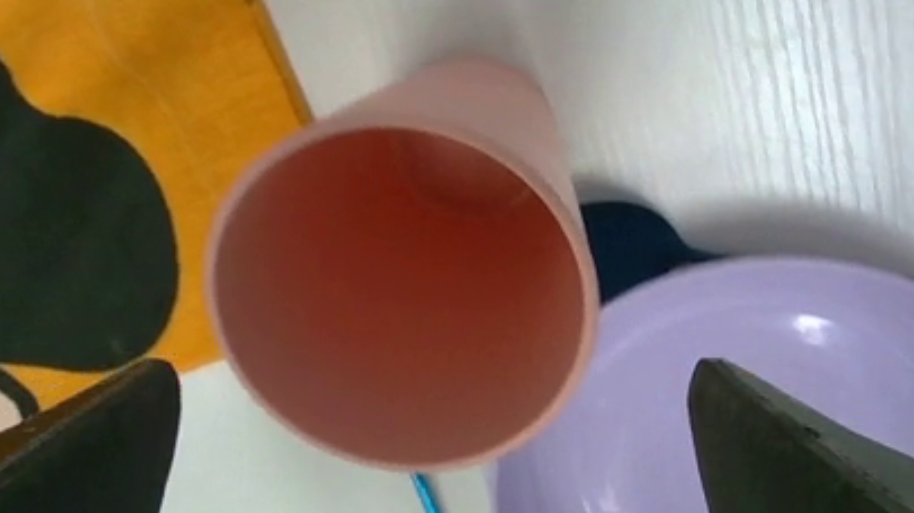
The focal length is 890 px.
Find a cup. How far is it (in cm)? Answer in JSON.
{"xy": [404, 280], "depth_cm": 26.4}
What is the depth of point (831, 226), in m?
0.30
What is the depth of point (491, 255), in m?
0.29
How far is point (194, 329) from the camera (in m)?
0.35
